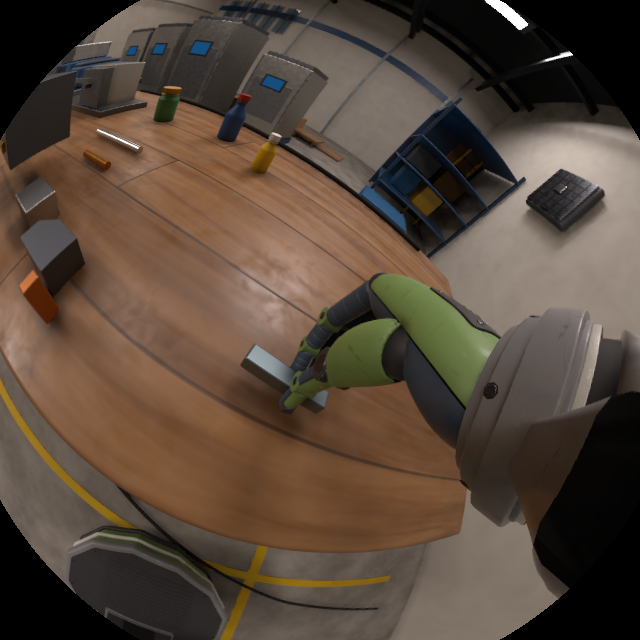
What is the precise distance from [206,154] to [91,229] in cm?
29.3

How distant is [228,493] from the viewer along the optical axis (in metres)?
0.133

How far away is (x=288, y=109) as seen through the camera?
203.2 centimetres

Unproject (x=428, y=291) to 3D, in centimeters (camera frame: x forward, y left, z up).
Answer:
(8.6, -4.6, 1.2)

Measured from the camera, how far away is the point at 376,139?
15.774 feet

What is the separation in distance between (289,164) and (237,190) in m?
0.254

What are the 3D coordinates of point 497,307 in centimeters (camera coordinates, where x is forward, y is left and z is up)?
(181.2, -187.7, 13.2)

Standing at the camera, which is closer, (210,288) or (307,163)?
(210,288)

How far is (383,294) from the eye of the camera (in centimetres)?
10.1

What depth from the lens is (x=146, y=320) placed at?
161 mm

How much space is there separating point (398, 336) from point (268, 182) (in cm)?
43.2

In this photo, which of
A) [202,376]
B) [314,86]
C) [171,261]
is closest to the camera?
[202,376]

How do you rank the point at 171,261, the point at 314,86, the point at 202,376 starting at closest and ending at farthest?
the point at 202,376 → the point at 171,261 → the point at 314,86

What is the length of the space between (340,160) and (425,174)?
6.064 feet

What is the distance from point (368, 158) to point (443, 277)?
6686 millimetres

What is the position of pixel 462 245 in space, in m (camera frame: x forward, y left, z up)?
(2.845, -2.241, 1.172)

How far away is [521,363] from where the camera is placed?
0.032 m

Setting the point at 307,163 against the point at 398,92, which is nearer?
the point at 307,163

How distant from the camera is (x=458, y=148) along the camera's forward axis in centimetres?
289.8

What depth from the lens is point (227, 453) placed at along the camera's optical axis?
15.2 cm

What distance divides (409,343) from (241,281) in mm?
215

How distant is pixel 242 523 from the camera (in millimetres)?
123
